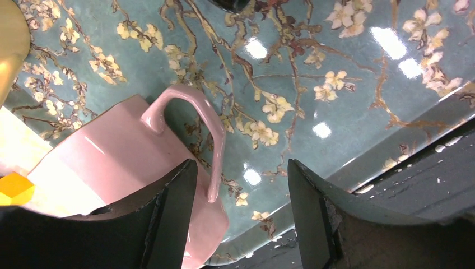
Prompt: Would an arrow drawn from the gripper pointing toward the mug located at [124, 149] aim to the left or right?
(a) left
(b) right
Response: (a) left

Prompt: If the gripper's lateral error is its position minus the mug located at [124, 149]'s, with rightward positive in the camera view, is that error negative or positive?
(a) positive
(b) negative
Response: (a) positive

